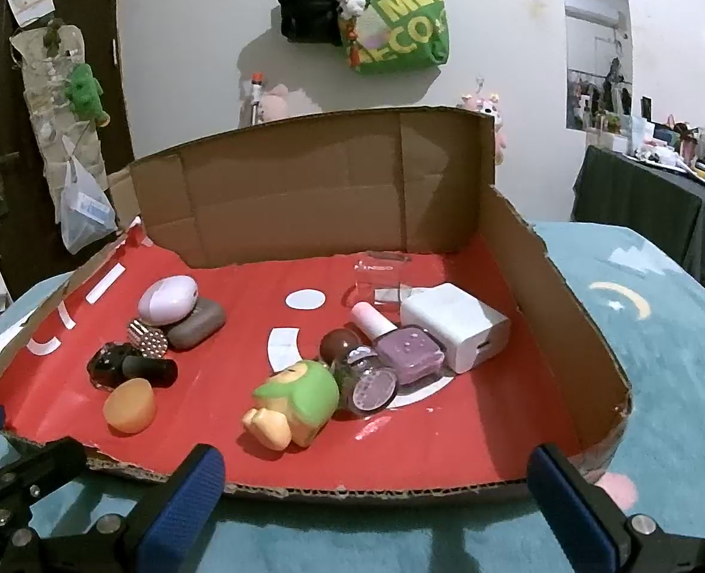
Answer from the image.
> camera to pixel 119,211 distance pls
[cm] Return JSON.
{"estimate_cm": 31.8}
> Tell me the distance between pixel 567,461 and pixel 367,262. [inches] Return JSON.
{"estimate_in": 10.8}
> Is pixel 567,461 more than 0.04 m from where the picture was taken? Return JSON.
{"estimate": true}
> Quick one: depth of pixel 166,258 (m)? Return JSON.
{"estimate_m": 0.361}
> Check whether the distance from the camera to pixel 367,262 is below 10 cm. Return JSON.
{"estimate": false}
